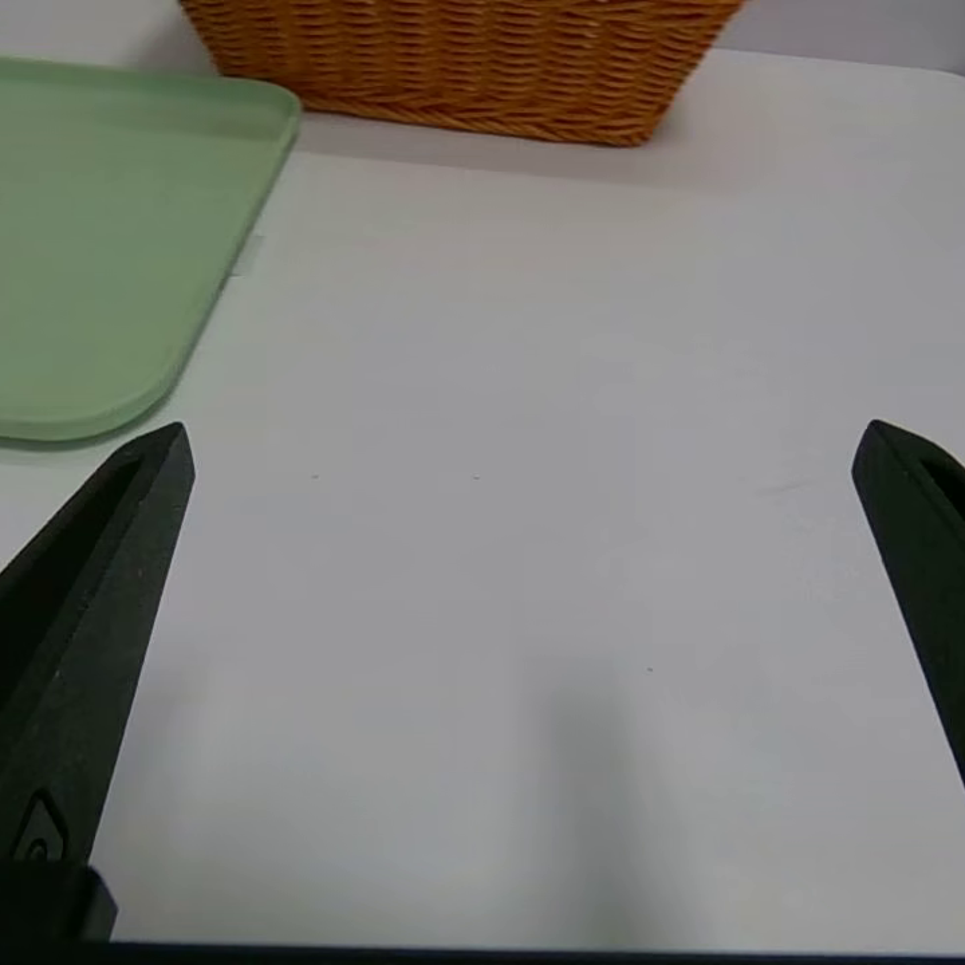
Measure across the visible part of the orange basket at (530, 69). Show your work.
Real size ≈ 23.1 cm
Edges: (221, 73), (689, 73)
Apparent size = 689 − 221 = 468 px
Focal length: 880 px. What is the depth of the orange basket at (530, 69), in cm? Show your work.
Depth = focal length × real size ÷ apparent size = 880 × 23.1 ÷ 468 = 43.4 cm
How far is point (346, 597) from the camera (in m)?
0.23
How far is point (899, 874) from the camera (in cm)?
18.2
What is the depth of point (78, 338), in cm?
29.7
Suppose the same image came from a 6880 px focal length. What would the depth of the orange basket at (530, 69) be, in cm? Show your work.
Depth = focal length × real size ÷ apparent size = 6880 × 23.1 ÷ 468 = 339.6 cm
